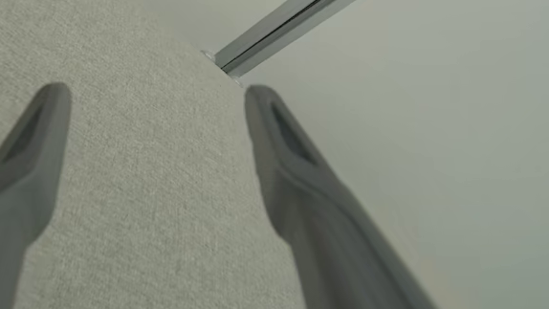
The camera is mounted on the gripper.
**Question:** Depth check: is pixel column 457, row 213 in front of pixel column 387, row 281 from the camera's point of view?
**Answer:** no

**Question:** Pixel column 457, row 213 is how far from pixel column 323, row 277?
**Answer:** 1089 millimetres

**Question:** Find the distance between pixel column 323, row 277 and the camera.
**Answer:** 73 millimetres

